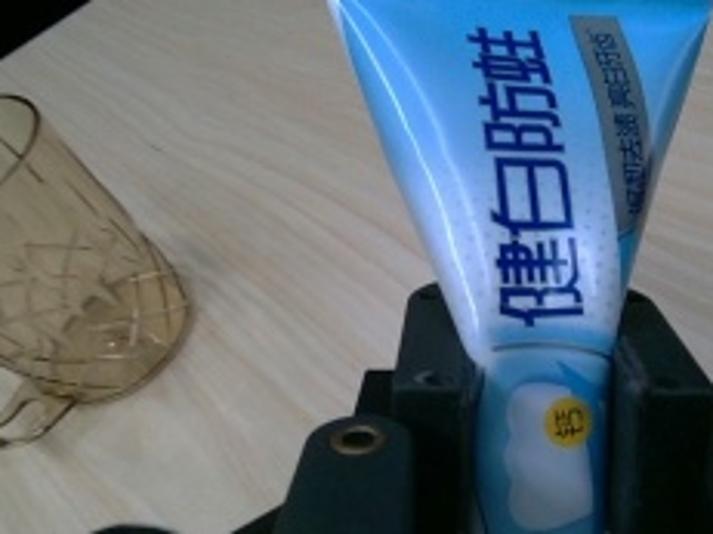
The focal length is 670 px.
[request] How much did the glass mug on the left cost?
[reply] The photo can't show what the mug cost, so I can't tell.
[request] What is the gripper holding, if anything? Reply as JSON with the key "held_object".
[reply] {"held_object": "toothpaste tube"}
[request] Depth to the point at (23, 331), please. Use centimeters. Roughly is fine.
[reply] 25 cm
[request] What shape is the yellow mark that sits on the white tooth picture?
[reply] The yellow mark is round.
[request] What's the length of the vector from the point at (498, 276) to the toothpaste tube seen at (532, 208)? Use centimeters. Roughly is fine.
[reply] 1 cm
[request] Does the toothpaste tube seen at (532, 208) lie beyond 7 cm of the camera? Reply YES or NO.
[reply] YES
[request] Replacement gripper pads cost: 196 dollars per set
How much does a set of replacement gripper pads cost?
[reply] 196 dollars
